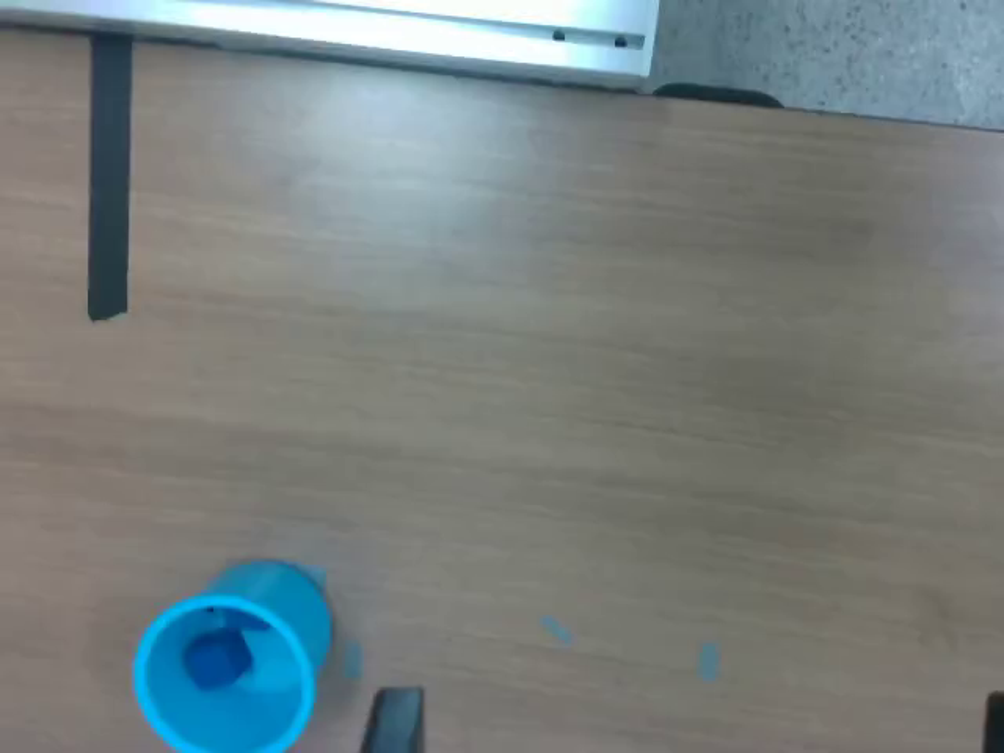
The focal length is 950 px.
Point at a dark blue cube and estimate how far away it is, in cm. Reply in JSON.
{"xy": [217, 661], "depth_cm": 56.3}
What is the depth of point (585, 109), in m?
0.52
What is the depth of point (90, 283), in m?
0.56
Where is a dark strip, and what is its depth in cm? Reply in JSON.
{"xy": [109, 176], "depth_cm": 54.6}
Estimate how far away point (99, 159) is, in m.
0.55
